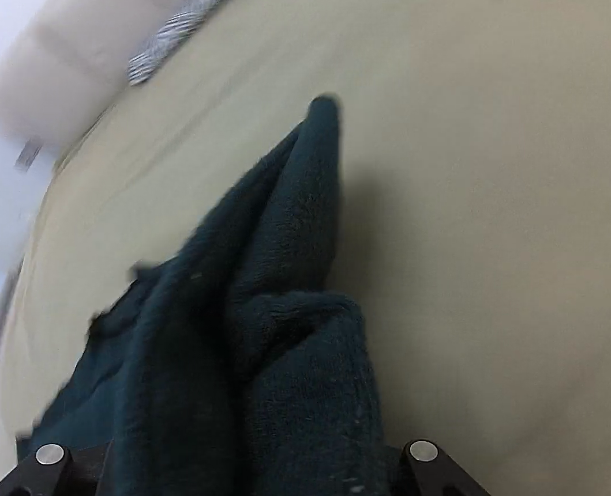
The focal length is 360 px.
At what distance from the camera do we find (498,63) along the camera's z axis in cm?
20.1

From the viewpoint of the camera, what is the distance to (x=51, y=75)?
1.10 metres

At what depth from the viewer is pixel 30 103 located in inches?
43.53

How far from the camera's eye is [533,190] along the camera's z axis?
14.8 cm

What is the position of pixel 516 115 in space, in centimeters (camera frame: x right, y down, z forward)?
(12.8, -7.9, 17.5)

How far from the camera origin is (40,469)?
4.8 cm

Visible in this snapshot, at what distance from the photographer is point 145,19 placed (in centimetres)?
118.3

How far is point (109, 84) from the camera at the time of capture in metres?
1.25

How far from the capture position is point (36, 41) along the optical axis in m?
0.98

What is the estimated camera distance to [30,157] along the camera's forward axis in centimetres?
128.3
